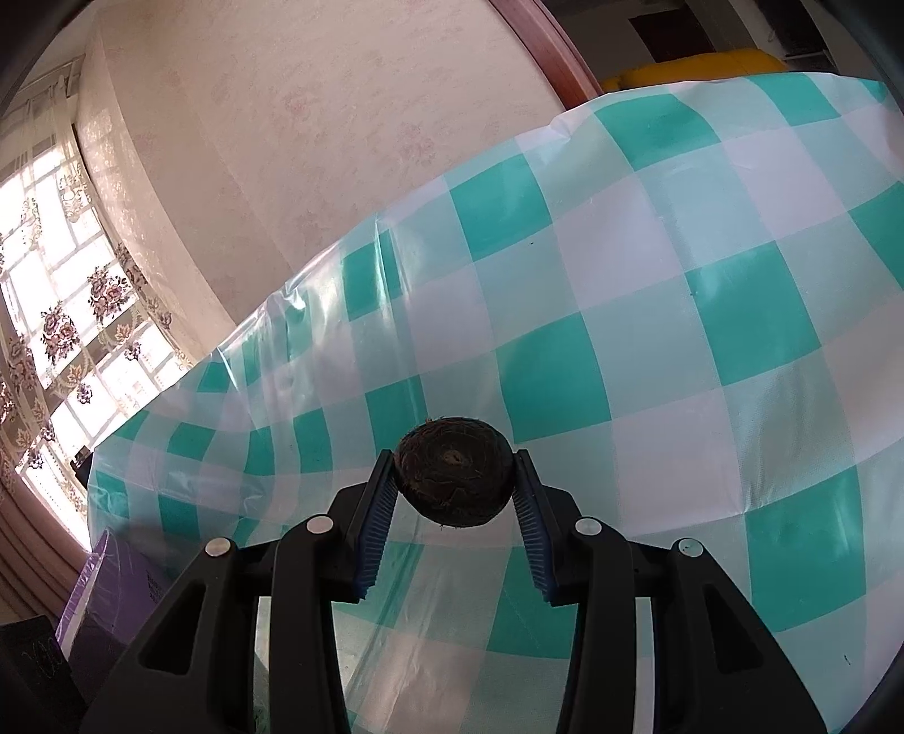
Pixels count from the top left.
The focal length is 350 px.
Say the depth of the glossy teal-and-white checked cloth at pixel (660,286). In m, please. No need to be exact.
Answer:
About 0.14 m from the camera.
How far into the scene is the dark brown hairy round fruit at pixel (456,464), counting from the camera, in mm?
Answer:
108 mm from the camera.
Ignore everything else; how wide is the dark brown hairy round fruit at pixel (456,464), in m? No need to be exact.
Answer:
Around 0.04 m across.
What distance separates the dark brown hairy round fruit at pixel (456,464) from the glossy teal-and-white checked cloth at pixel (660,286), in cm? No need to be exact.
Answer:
Approximately 12 cm.
